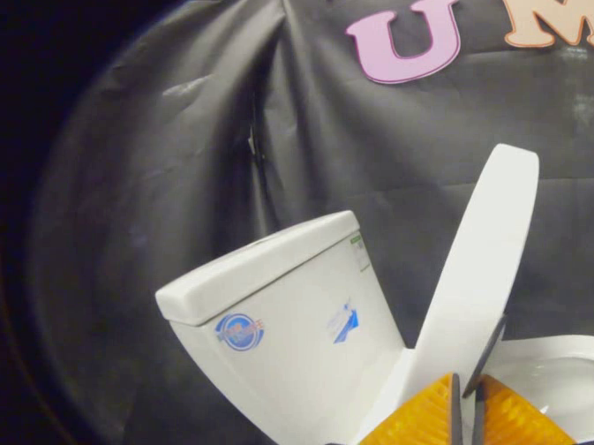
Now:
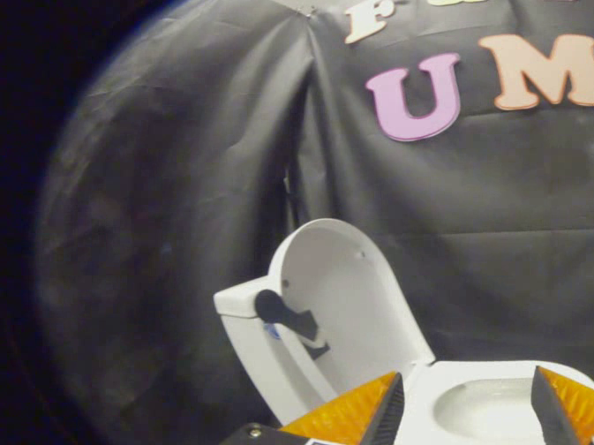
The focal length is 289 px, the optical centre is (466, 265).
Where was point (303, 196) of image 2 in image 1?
[270, 155]
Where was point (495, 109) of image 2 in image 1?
[504, 47]
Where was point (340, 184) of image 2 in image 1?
[314, 138]
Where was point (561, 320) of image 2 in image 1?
[585, 284]
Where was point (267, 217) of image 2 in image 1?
[230, 184]
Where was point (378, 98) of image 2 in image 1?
[360, 42]
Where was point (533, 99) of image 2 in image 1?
[548, 38]
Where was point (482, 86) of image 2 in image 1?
[487, 25]
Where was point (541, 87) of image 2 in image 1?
[556, 28]
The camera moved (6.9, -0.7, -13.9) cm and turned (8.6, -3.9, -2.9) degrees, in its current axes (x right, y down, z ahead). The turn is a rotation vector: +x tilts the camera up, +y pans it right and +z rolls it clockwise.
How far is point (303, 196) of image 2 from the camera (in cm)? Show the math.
Match in image 1: (270, 155)
Lens distortion: too large to triangulate
Depth ≈ 79.1 cm
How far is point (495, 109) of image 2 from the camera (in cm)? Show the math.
Match in image 1: (504, 47)
Lens distortion: too large to triangulate
Depth ≈ 71.3 cm
